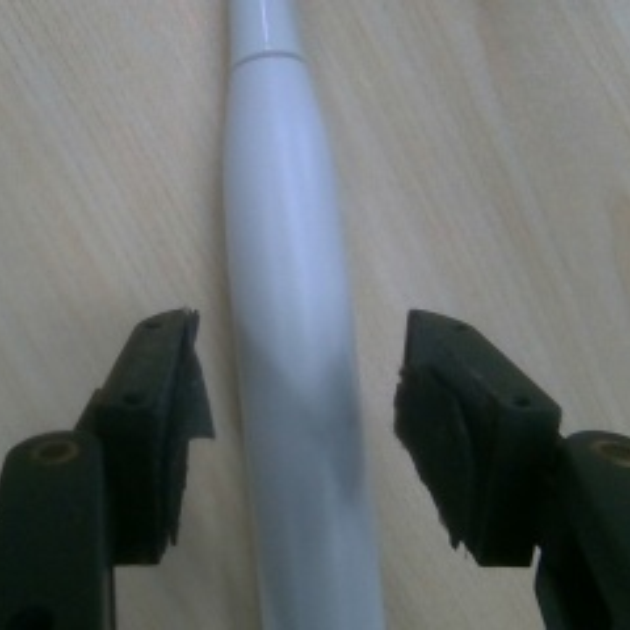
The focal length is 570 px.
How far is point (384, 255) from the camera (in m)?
0.141
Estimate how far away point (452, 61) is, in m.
0.144
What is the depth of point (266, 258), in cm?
12.2
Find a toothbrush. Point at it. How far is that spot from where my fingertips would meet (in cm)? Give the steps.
Where the fingertips would meet: at (290, 348), depth: about 11.2 cm
Toothbrush: at (287, 266), depth: about 12.1 cm
Forward = object depth - fingertip depth = 12.1 - 11.2 = 0.9 cm
Right of the fingertips: about 0.0 cm
Down from the fingertips: about -1.7 cm
Distance = sqrt(forward^2 + right^2 + down^2) = sqrt(0.9^2 + 0.0^2 + (-1.7)^2) = 1.9 cm
